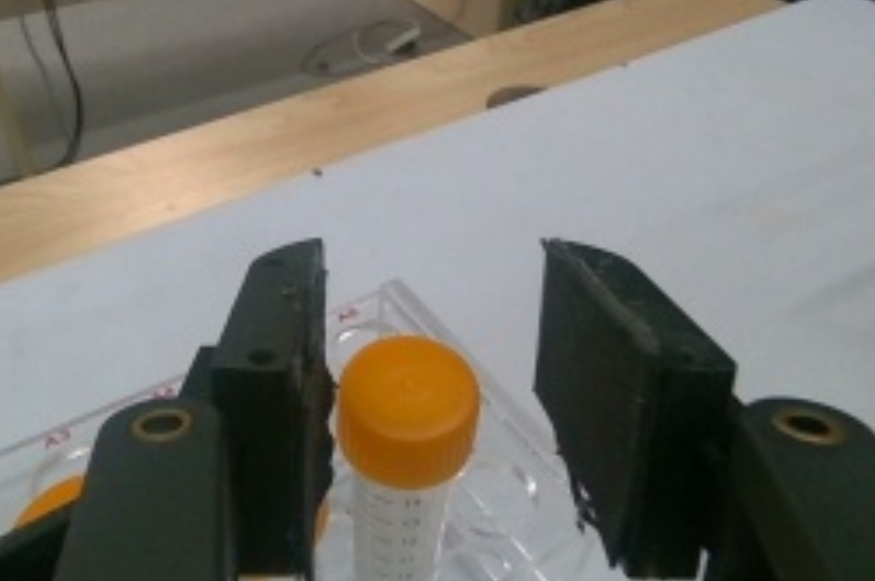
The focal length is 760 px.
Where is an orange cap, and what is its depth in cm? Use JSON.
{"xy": [411, 390], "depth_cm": 9.4}
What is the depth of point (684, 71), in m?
0.42
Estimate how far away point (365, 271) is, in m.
0.31
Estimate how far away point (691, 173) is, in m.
0.35
